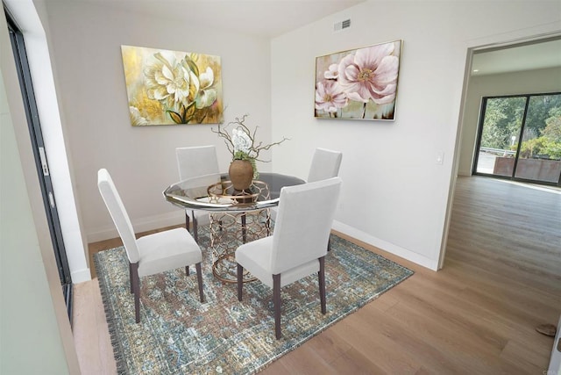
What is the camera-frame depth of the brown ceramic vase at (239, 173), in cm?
233.0
